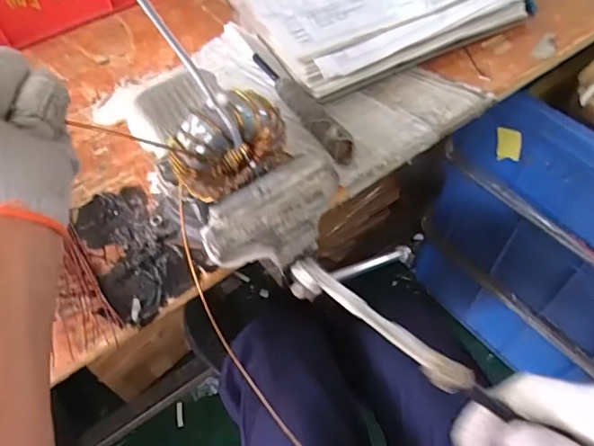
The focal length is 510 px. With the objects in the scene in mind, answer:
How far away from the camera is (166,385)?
102.8cm

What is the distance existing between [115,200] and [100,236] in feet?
0.135

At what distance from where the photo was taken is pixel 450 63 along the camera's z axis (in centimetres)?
60.4

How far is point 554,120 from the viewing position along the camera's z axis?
0.675m

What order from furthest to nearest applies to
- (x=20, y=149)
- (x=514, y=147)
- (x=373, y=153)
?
(x=514, y=147), (x=373, y=153), (x=20, y=149)

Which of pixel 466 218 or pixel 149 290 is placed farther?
pixel 466 218

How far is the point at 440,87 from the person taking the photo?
584mm

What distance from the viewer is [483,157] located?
2.702 feet

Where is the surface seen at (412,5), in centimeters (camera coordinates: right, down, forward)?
(13.7, -25.9, 61.1)

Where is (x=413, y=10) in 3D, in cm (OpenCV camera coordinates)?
(13.9, -25.2, 60.7)

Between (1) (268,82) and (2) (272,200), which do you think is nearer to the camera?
(2) (272,200)

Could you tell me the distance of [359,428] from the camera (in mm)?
539

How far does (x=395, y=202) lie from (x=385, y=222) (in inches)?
2.42

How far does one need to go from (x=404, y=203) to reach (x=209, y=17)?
661 millimetres

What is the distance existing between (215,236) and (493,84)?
1.321 ft

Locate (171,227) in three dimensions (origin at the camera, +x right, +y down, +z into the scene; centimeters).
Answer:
(-11.9, 0.4, 48.2)

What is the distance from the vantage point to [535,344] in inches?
41.10

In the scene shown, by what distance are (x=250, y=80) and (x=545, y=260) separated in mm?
596

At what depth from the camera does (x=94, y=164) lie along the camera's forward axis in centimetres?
53.5

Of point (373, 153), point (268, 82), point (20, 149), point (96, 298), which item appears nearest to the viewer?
point (20, 149)

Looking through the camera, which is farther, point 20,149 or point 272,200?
point 272,200

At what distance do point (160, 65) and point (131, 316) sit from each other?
12.90 inches

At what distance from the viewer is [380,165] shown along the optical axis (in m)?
0.529
